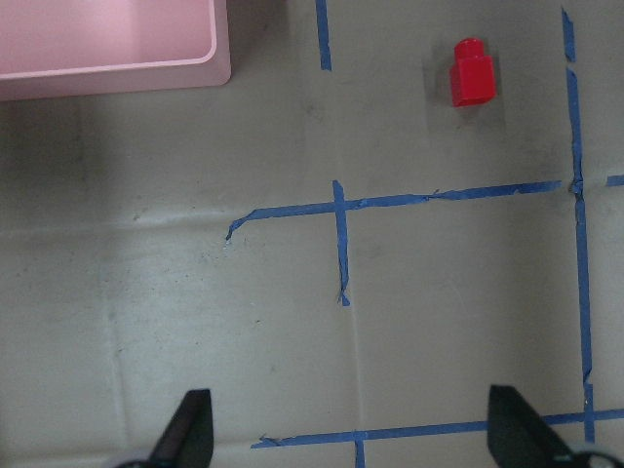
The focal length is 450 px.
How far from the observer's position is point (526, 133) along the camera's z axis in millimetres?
449

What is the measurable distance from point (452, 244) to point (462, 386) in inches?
5.83

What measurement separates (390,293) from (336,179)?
128mm

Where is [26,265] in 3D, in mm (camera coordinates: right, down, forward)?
(-298, 33, 469)

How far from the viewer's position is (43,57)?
45.1cm

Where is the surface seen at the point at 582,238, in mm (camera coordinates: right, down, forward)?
(270, 4, 455)

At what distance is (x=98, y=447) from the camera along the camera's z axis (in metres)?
0.481

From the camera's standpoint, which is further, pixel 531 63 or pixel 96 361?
pixel 96 361

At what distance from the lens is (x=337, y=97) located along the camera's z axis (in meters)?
0.450

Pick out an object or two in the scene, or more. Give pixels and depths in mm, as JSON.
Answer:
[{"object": "red block", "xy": [473, 72], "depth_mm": 414}]

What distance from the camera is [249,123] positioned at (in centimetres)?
45.3

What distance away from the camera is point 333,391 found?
1.545ft

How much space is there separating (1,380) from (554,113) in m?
0.633

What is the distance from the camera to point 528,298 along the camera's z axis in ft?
1.509

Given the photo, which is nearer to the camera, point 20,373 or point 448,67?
point 448,67

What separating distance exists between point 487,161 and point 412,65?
0.393 ft

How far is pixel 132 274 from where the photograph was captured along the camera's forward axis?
18.38 inches
